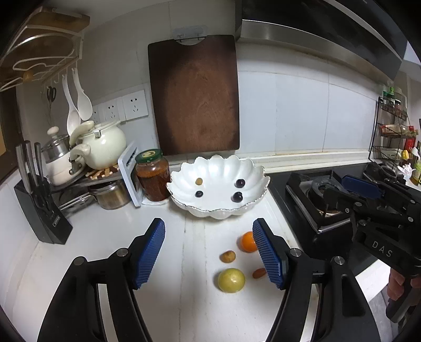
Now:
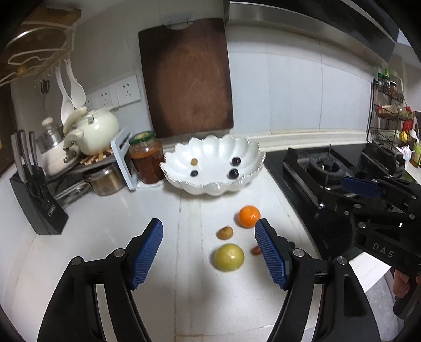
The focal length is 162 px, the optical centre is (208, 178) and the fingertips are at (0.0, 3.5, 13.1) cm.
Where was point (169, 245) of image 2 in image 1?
[174, 265]
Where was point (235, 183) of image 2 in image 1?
[240, 209]
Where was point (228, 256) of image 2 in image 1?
[230, 280]
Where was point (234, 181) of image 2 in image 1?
[239, 207]
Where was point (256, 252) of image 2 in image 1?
[256, 275]
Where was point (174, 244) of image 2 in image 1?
[179, 265]
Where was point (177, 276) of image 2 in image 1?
[182, 295]
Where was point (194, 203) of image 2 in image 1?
[199, 225]
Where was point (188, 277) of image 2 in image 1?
[192, 296]
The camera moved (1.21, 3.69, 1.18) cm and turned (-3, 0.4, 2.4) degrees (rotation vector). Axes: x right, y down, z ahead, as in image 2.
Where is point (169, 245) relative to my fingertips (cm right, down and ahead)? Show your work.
Same point in image 1: (174, 265)
Lens distortion: too large to triangulate
Estimated depth ≈ 29.6 cm
Right of the camera ≈ -7.8 cm
Down from the camera ≈ 13.3 cm
From the fingertips = (right, down, depth) − fingertips = (-7.8, 13.3, 29.6) − (0.0, 3.5, 13.1) = (-7.8, 9.8, 16.5) cm
Would closing now pinch that exact spot? no
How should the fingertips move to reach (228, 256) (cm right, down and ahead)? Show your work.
Same point in image 1: (230, 280)
Lens distortion: too large to triangulate
Estimated depth ≈ 22.3 cm
Right of the camera ≈ 3.0 cm
Down from the camera ≈ 11.8 cm
From the fingertips = (right, down, depth) − fingertips = (3.0, 11.8, 22.3) − (0.0, 3.5, 13.1) = (3.0, 8.3, 9.2) cm
Would closing now pinch that exact spot? no
